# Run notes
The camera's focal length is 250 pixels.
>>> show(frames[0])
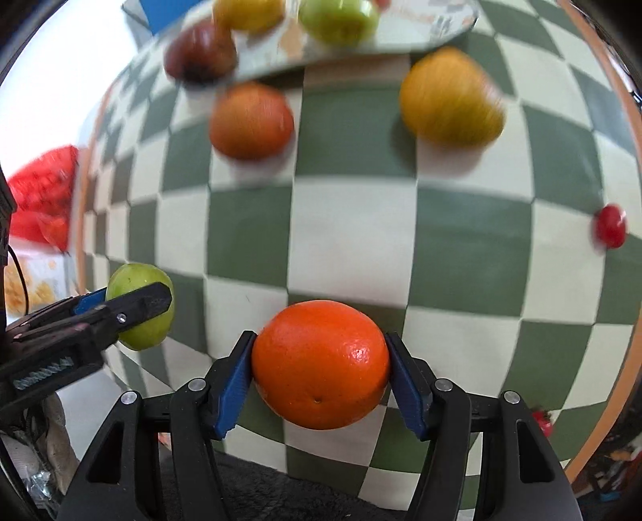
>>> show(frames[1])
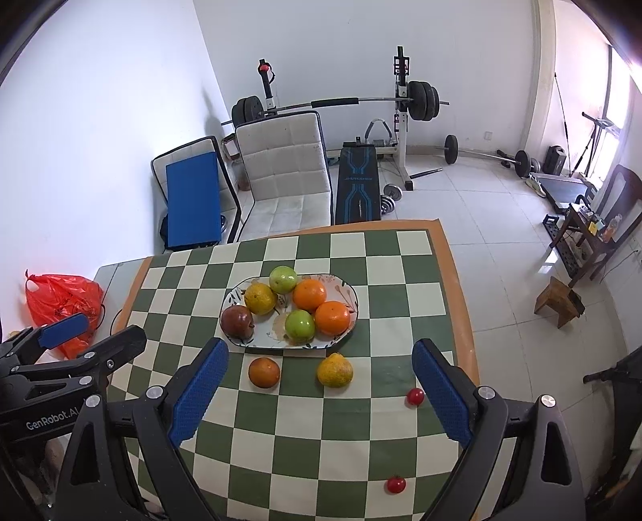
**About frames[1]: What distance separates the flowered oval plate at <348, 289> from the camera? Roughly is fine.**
About 19 in.

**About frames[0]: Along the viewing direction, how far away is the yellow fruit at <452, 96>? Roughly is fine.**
About 3 in.

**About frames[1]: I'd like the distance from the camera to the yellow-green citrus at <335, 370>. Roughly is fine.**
About 14 in.

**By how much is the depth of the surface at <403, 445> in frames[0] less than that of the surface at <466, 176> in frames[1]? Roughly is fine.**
66 in.

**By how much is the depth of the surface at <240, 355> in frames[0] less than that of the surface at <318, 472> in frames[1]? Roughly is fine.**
8 in.

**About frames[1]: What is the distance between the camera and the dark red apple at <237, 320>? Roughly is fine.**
About 17 in.

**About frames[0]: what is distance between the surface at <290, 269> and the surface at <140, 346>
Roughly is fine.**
About 5 in.

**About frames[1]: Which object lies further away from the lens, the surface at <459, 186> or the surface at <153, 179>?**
The surface at <459, 186>.

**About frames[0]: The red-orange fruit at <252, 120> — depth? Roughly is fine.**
About 5 in.

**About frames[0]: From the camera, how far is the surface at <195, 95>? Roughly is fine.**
About 7 in.

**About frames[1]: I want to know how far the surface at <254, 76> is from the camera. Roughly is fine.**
About 62 in.

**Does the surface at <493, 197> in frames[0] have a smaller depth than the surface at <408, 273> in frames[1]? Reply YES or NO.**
YES.

